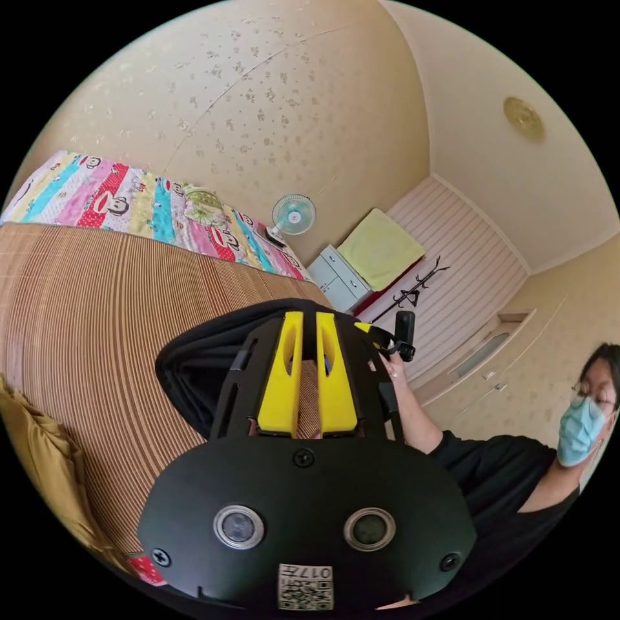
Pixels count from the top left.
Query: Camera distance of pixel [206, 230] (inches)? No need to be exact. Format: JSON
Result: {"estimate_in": 35}
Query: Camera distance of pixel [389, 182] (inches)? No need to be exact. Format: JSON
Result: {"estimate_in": 83}
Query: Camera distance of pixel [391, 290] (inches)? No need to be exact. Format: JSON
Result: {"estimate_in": 103}
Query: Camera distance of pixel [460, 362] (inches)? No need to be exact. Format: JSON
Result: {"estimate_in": 82}
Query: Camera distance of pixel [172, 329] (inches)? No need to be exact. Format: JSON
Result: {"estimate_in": 16}
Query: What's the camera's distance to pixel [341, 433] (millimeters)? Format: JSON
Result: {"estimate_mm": 60}
